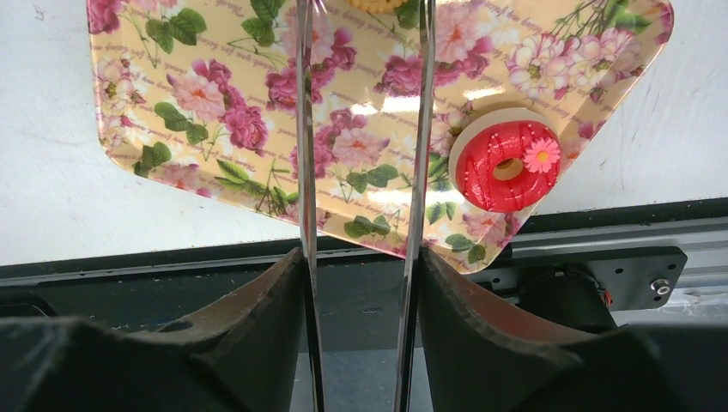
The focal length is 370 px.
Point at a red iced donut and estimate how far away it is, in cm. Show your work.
Position in the image: (504, 154)
Endpoints: (455, 186), (555, 136)
Span in pixels = √((555 − 455)² + (186 − 136)²) = 112 px
True span ≈ 6.3 cm
Depth = focal length × true span / span in pixels = 370 × 6.3 / 112 = 20.8 cm
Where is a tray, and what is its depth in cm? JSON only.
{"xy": [196, 73], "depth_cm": 22.9}
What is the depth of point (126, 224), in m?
0.313
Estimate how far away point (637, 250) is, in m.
0.303
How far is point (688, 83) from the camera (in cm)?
22.0
